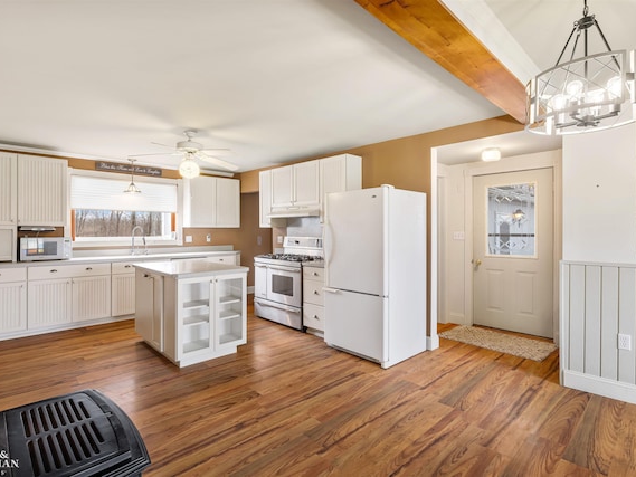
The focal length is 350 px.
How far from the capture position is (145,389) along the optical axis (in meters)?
2.79

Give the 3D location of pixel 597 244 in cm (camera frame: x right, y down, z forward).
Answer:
(217, 4, 281)

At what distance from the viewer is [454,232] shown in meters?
4.88

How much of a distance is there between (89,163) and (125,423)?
196 inches

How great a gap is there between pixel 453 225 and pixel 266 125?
289 cm

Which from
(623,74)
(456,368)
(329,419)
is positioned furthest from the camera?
(456,368)

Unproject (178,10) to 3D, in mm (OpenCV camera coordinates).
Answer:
(-693, -1128, 1717)

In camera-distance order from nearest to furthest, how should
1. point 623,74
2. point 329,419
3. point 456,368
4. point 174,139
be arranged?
point 623,74, point 329,419, point 456,368, point 174,139

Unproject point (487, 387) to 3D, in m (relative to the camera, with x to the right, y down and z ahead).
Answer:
(1.39, 1.22, 2.93)

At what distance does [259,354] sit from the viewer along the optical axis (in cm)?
359

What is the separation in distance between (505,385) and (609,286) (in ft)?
3.63

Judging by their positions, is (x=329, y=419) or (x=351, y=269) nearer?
(x=329, y=419)

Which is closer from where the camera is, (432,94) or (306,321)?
(432,94)

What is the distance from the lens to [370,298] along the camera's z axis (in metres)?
3.41

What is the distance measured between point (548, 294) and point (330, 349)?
265cm

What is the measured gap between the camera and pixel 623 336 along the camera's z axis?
270cm

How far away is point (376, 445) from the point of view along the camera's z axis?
7.02 ft

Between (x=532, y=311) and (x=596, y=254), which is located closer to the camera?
(x=596, y=254)

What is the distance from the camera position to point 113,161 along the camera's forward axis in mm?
5107

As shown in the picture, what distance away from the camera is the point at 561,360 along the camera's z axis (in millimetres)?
2972

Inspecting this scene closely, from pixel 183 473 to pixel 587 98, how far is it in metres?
2.55

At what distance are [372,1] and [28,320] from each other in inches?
191

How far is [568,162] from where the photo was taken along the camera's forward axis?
9.58 ft
